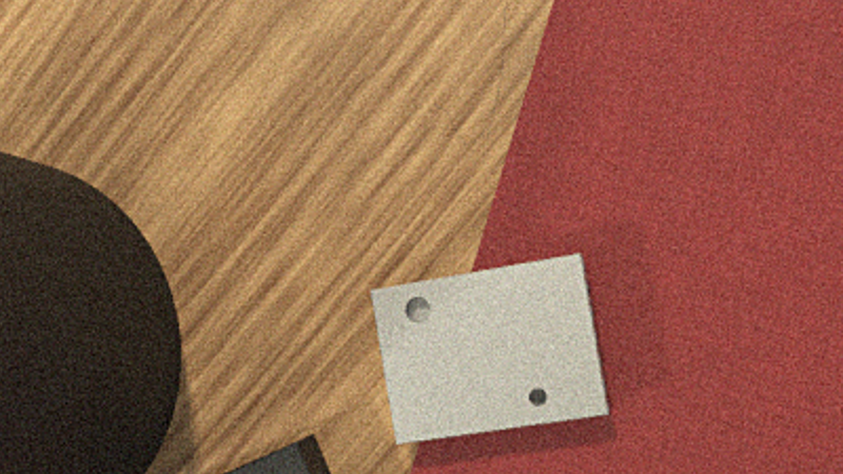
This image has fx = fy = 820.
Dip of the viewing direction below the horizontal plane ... 76 deg
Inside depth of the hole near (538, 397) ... 1.0 centimeters
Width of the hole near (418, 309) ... 0.9 centimeters
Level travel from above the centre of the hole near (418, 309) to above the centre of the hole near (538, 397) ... 5.2 centimeters
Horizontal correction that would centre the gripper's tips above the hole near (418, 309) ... 5.7 centimeters
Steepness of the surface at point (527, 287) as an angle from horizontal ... 0 deg
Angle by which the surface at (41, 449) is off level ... 88 deg
